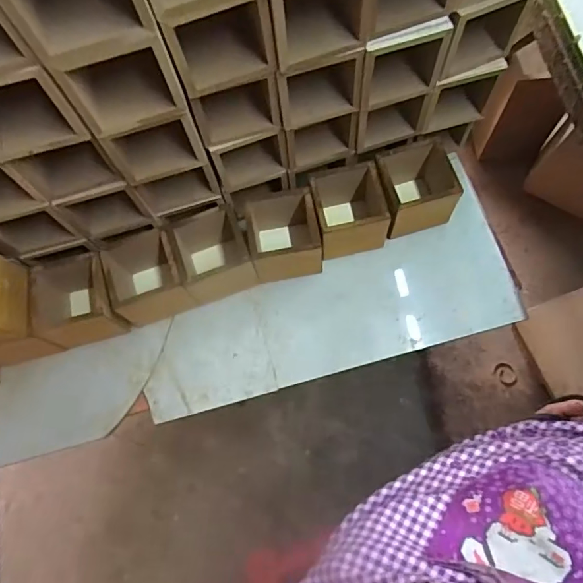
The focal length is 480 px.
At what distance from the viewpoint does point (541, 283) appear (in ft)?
3.898

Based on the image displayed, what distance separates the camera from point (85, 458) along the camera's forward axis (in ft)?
3.462

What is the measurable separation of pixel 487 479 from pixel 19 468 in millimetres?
1029

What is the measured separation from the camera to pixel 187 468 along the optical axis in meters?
1.086

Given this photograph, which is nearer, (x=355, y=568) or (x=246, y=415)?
(x=355, y=568)

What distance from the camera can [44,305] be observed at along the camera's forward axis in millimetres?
631

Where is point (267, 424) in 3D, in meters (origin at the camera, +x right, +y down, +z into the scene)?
(-0.055, 0.304, 1.097)

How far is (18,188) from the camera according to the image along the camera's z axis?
519 mm

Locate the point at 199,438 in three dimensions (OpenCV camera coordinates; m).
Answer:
(-0.210, 0.337, 1.098)

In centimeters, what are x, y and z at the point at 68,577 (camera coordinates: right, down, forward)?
(-46.1, 59.2, 100.0)

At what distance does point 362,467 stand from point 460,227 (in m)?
0.628

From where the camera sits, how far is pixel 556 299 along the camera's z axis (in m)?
1.164

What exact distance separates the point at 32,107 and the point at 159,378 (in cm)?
35.7

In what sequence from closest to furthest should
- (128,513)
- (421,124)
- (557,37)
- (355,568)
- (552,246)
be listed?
(355,568)
(557,37)
(421,124)
(128,513)
(552,246)

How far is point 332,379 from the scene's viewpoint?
43.84 inches

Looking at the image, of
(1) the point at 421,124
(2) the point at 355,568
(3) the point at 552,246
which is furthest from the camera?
(3) the point at 552,246

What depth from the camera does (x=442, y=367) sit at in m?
1.136

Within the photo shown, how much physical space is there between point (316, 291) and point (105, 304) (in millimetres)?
281

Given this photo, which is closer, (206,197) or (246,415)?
(206,197)

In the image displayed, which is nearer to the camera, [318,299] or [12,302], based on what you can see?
[12,302]

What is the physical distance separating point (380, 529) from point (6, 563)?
0.982 m

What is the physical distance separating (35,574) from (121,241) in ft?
2.668

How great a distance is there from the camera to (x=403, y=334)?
2.139 ft
